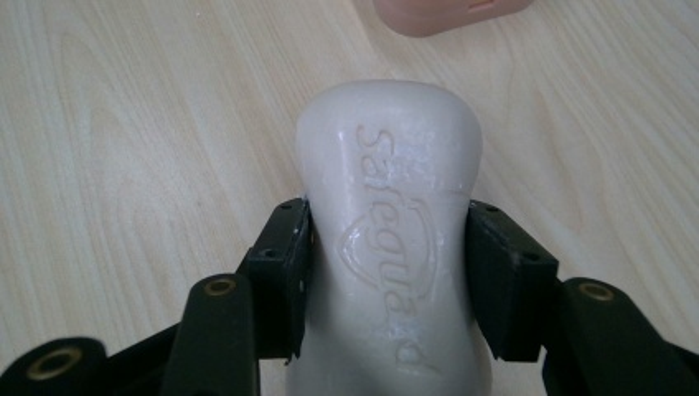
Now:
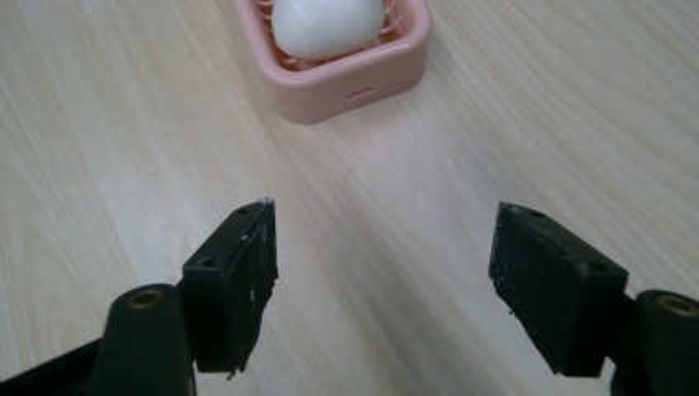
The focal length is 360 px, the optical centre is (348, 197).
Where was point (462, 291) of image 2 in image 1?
[550, 215]
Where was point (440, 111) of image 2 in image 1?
[539, 35]
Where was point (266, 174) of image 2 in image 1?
[355, 76]
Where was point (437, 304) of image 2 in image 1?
[525, 225]
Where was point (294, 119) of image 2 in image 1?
[389, 22]
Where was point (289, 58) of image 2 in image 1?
out of view
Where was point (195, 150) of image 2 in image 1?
[279, 43]
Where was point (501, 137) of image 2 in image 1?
[600, 69]
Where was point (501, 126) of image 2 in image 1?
[601, 58]
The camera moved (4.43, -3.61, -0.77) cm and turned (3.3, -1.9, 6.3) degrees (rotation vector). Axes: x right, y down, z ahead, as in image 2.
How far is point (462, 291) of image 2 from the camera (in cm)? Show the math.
In image 1: (550, 215)
Lens distortion: small
Corrected for the turn = (550, 215) rotated by (-3.3, 1.9, -6.3) degrees = (569, 213)
Shift in x = 569 - 462 = 107 px
Pixels from centre = 569 - 348 = 221 px
Depth = (focal length × move right - pixels from centre × move ahead) / shift = (360 × 4.43 - 221 × (-0.77)) / 107 = (1594.8 - (-170.17)) / 107 = 1764.97 / 107 = 16.5 cm
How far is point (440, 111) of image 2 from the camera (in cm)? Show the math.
In image 1: (539, 35)
Lens distortion: small
Corrected for the turn = (539, 35) rotated by (-3.3, 1.9, -6.3) degrees = (532, 37)
Shift in x = 532 - 440 = 92 px
Pixels from centre = 532 - 348 = 184 px
Depth = (focal length × move right - pixels from centre × move ahead) / shift = (360 × 4.43 - 184 × (-0.77)) / 92 = (1594.8 - (-141.68)) / 92 = 1736.48 / 92 = 18.9 cm
